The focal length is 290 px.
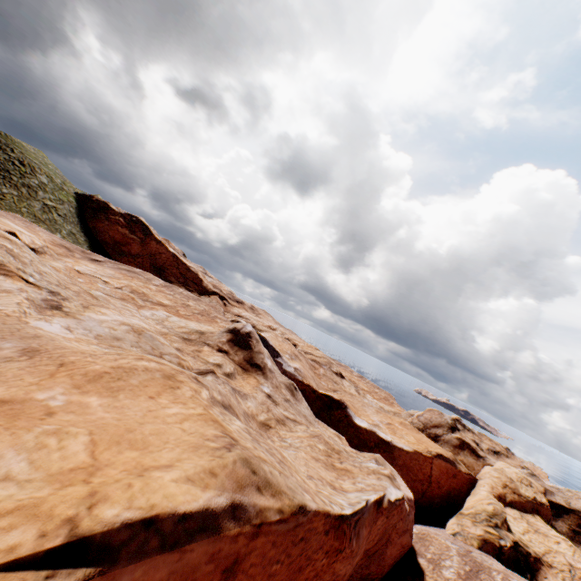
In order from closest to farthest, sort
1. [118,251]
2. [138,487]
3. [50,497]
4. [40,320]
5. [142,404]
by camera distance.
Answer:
[50,497] < [138,487] < [142,404] < [40,320] < [118,251]

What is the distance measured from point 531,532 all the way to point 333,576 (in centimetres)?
2751

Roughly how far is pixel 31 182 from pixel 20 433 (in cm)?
4499

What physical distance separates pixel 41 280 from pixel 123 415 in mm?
11424

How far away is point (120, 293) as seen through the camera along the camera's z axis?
81.9 ft

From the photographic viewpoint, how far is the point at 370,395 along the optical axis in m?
58.1

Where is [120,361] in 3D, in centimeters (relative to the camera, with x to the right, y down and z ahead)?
(-537, 225, 917)

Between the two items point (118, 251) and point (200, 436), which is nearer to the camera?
point (200, 436)

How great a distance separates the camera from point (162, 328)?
21906 mm

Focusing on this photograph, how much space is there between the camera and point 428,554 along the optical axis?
17.1m

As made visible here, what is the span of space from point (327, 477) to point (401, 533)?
833 centimetres

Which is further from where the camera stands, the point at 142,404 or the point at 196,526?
the point at 142,404

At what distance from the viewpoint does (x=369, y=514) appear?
34.0ft

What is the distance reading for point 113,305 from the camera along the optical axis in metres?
19.6

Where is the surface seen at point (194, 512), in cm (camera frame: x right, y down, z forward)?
(-163, 378, 495)

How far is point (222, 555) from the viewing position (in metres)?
5.07

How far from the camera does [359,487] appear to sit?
12406mm

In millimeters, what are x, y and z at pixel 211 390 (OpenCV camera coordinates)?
(-2935, 3707, 10734)

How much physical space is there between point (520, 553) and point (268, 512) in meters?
28.2

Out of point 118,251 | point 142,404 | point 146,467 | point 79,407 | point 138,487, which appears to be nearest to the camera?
point 138,487

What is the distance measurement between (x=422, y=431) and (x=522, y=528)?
21305 mm

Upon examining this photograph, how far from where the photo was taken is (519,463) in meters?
51.2

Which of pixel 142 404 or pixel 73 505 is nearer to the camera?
pixel 73 505
